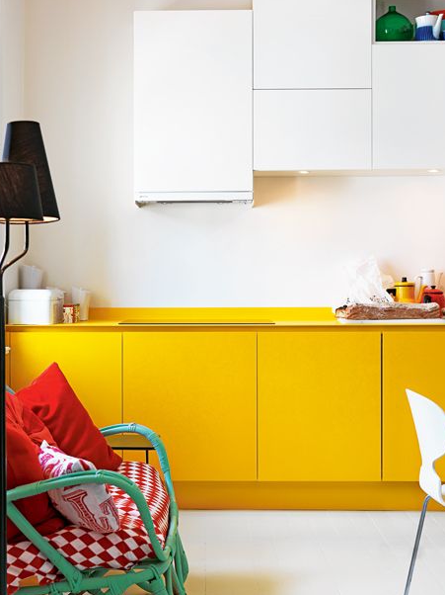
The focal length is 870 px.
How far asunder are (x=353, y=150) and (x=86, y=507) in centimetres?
281

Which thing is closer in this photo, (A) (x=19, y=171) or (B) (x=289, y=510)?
(A) (x=19, y=171)

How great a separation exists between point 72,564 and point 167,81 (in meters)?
2.89

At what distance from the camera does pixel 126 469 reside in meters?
3.06

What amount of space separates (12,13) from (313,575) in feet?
10.4

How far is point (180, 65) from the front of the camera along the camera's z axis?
4.56 m

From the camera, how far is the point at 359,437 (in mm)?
4396

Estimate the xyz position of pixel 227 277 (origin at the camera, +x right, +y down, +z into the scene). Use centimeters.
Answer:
(3, -11, 492)

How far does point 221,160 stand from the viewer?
455 centimetres

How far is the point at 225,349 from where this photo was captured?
438 centimetres

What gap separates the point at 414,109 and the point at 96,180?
5.82ft

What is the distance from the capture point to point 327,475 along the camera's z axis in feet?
14.4

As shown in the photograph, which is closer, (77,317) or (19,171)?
(19,171)

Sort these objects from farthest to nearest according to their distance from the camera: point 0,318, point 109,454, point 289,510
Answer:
point 289,510 → point 109,454 → point 0,318

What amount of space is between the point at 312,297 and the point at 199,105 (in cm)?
124

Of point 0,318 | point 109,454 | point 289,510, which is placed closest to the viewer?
point 0,318

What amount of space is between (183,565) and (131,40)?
3.07m

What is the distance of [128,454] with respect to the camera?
14.8 ft

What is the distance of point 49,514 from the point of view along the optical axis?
244cm

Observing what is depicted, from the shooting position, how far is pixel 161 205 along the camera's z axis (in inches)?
192

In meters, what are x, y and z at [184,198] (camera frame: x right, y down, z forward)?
(-0.20, -0.52, 4.59)

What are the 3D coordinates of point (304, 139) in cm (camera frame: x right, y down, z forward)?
(43, -82, 456)
